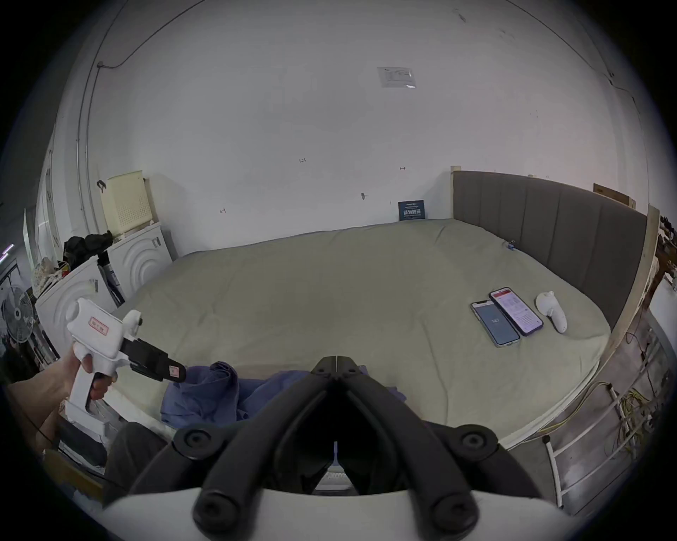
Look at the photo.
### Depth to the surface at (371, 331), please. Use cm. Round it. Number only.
42

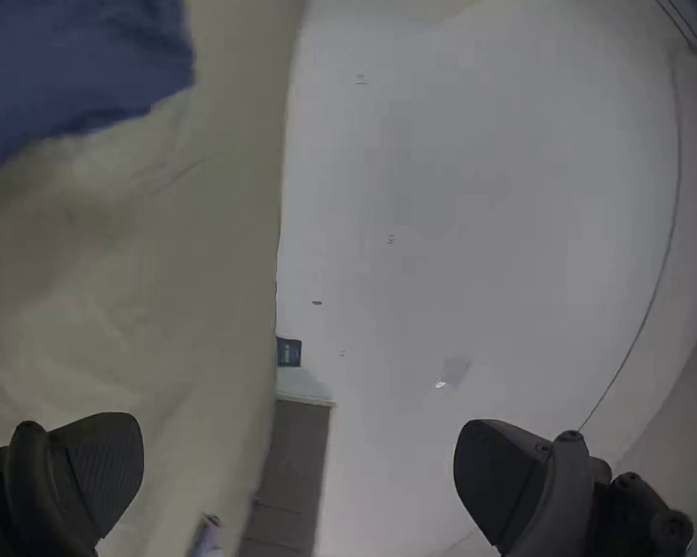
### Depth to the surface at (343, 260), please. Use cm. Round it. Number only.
119

